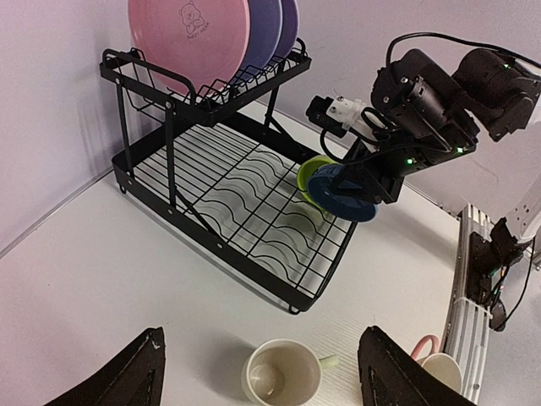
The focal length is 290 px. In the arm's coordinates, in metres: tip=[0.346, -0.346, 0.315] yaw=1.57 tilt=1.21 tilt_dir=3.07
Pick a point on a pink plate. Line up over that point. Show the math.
Pink plate: at (196, 38)
Spot straight below the gripper: (217, 399)
Error right in the image ≈ -0.081 m
Error up in the image ≈ 0.323 m
Image right, in the arm's axes = (cos(yaw), sin(yaw)) = (cos(1.57), sin(1.57)) = (0.001, 1.000)
Image up, in the arm's axes = (-sin(yaw), cos(yaw)) = (-1.000, 0.001)
Move = error right × image right + error up × image up = -0.081 × (0.001, 1.000) + 0.323 × (-1.000, 0.001) = (-0.323, -0.081) m
New position = tip + move = (0.346, -0.346) + (-0.323, -0.081) = (0.023, -0.427) m
Length of the move = √((-0.323)² + (-0.081)²) = 0.333 m
Lined up before the move (within 0.02 m)? 0.333 ≥ 0.02, so no
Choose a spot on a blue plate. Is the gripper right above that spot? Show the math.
Blue plate: at (347, 207)
Spot straight below the gripper: (217, 399)
Error right in the image ≈ 0.167 m
Error up in the image ≈ 0.259 m
Image right, in the arm's axes = (cos(yaw), sin(yaw)) = (cos(1.57), sin(1.57)) = (0.001, 1.000)
Image up, in the arm's axes = (-sin(yaw), cos(yaw)) = (-1.000, 0.001)
Move = error right × image right + error up × image up = 0.167 × (0.001, 1.000) + 0.259 × (-1.000, 0.001) = (-0.259, 0.167) m
New position = tip + move = (0.346, -0.346) + (-0.259, 0.167) = (0.087, -0.179) m
Length of the move = √((-0.259)² + 0.167²) = 0.308 m
Lined up (within 0.02 m)? 0.308 ≥ 0.02, so no
